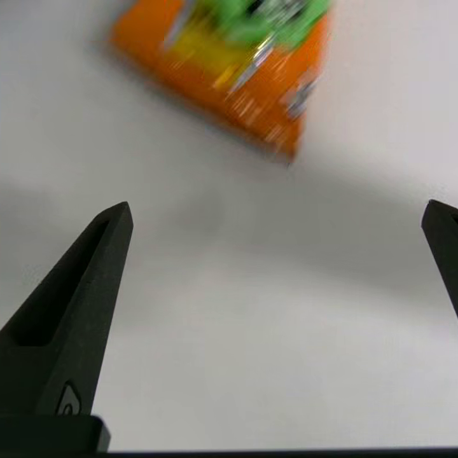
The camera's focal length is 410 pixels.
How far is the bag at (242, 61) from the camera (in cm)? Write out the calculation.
Physical span ≈ 10.7 cm
Opposite edges: (114, 25), (315, 82)
Apparent span = √((315 − 114)² + (82 − 25)²) = 209 px
Distance = focal length × physical span ÷ apparent span = 410 × 10.7 ÷ 209 = 21.0 cm
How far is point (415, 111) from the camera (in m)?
0.24
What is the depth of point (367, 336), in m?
0.24
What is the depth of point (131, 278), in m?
0.23
